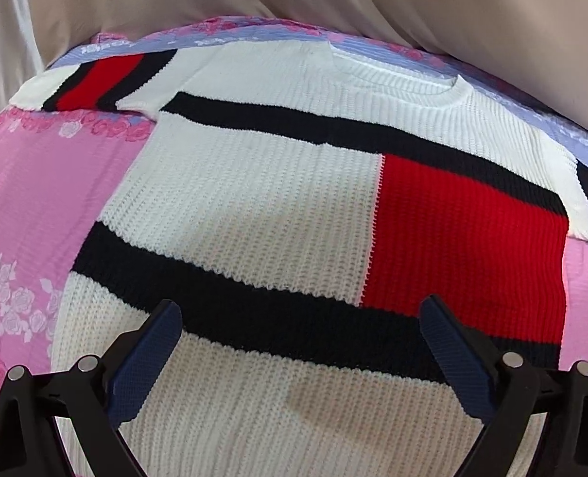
- depth reading for pixel x=251, y=2: 47.5 cm
- pixel x=393, y=400–pixel x=172, y=37 distance: 64.2 cm
- which farther pixel x=263, y=1 or pixel x=134, y=449: Pixel x=263, y=1
- pixel x=339, y=414 depth (from camera): 13.9 cm
- pixel x=393, y=400 depth value: 14.1 cm
- distance from camera to pixel x=172, y=37: 45.6 cm
